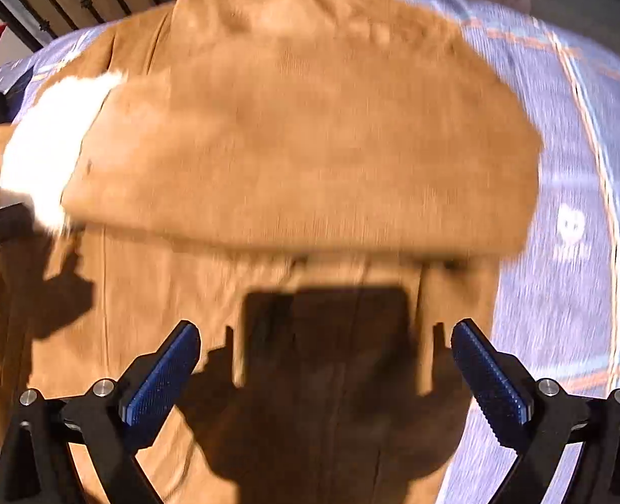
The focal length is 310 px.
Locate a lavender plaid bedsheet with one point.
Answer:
[603,158]

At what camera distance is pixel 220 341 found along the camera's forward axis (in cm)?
17.0

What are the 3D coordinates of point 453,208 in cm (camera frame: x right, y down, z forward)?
(6.6, -1.9, 13.1)

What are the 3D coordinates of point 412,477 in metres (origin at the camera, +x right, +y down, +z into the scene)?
(0.055, 0.126, 0.133)

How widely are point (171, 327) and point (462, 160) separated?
0.611 ft

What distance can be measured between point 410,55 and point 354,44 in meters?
0.034

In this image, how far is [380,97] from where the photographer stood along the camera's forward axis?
0.145 metres

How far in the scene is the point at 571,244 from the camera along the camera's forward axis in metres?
0.191

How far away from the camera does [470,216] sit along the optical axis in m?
0.130

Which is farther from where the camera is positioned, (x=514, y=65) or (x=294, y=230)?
(x=514, y=65)

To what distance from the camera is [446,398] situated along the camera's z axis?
5.52 inches

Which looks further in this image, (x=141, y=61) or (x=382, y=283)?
(x=141, y=61)

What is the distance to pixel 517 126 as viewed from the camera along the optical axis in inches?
5.15

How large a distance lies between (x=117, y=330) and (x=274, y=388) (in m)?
0.113

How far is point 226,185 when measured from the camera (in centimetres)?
16.0

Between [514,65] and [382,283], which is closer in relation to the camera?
[382,283]

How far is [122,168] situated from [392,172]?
0.164 metres

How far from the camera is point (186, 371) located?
0.321 feet
